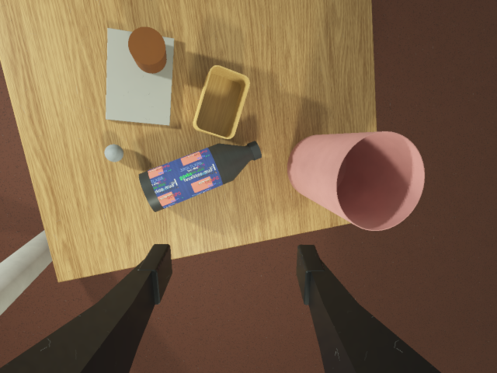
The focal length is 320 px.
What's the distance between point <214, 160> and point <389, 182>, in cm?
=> 26.7
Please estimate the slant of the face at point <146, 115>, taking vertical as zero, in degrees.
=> 90
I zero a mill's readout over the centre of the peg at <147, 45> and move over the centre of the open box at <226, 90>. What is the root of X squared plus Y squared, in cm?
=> 12.4
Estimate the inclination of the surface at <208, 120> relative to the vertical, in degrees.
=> 90
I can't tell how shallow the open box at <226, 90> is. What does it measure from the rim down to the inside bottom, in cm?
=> 5.7
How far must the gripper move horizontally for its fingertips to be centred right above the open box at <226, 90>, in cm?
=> 11.7
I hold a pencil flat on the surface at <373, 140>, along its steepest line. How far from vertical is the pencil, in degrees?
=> 2
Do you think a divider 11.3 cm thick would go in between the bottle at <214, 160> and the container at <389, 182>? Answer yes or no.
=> No
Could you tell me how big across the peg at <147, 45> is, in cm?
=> 4.8
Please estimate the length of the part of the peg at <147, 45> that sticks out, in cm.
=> 6.6
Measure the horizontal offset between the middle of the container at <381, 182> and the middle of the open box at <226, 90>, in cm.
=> 21.1
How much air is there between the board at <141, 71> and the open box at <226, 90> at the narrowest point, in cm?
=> 3.7
